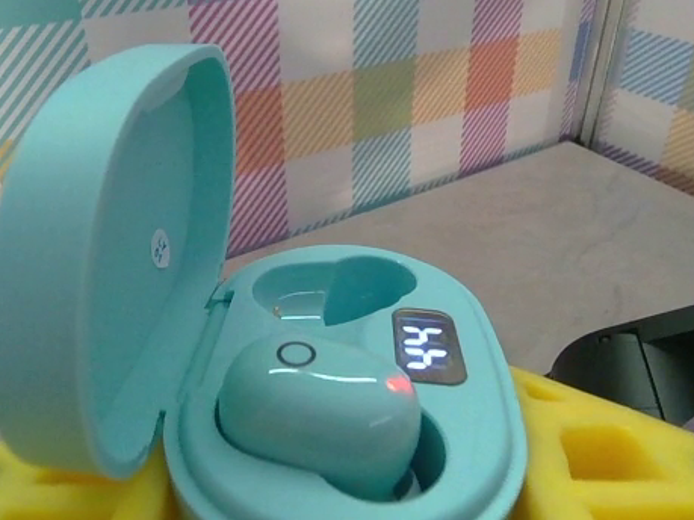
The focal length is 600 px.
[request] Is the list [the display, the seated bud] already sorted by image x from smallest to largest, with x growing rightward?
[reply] No.
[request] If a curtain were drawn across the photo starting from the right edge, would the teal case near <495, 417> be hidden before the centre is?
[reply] Yes.
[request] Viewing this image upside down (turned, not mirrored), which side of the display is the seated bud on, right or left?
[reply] Right.
